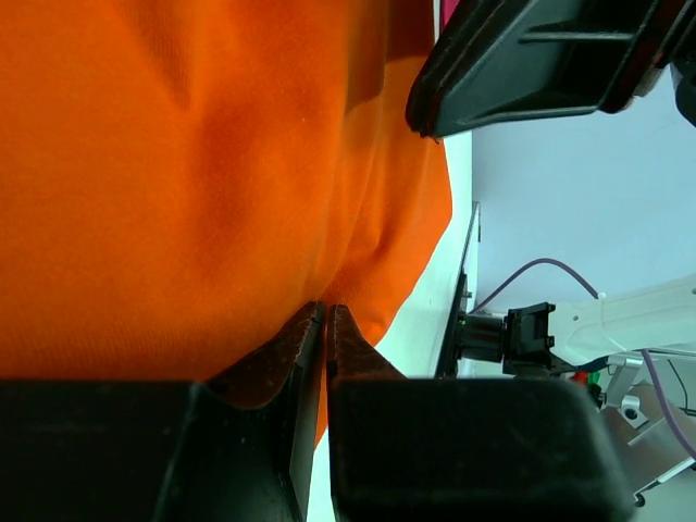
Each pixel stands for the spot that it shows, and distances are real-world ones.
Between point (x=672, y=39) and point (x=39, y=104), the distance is 177 mm.
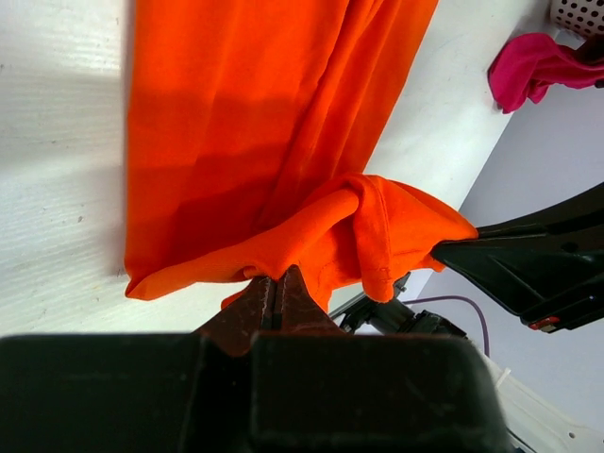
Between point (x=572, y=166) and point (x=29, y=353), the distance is 778 mm.
